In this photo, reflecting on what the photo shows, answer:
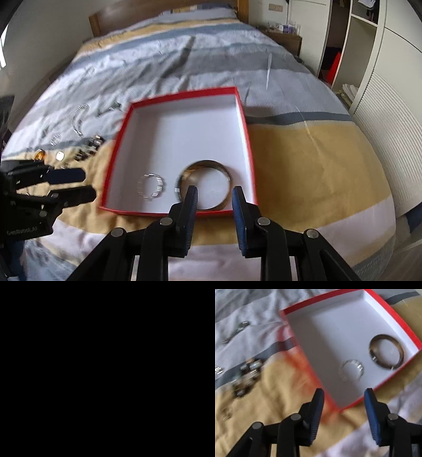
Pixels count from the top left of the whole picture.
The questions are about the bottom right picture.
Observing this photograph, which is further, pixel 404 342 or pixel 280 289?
pixel 280 289

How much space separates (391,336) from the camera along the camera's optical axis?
245mm

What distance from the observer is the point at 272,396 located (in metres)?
0.210

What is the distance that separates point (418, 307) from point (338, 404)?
1.188ft

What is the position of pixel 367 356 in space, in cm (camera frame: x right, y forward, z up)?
(8.9, 23.2, 3.0)

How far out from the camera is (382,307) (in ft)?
0.800

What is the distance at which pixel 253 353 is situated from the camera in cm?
23.8

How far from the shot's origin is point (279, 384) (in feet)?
0.707

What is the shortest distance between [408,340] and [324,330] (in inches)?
6.95

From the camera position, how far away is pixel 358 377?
219 millimetres

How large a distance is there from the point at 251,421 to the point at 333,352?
19.0cm

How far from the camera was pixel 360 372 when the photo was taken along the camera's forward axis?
222mm

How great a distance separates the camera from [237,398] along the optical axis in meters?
0.208

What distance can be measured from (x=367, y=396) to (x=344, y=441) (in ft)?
0.360

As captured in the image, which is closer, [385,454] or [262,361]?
[385,454]

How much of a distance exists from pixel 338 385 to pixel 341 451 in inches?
4.17

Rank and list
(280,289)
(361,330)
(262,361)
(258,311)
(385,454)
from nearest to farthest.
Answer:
1. (385,454)
2. (262,361)
3. (361,330)
4. (258,311)
5. (280,289)

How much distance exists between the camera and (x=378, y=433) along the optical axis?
0.065 meters

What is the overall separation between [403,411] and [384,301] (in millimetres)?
229

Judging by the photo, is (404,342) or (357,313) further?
(357,313)

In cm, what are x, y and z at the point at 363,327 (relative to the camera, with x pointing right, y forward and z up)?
(9.1, 25.5, 9.5)

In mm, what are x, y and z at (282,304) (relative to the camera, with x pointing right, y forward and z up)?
(-94, 283, 158)

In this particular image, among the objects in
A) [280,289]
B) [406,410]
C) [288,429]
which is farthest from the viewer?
[280,289]
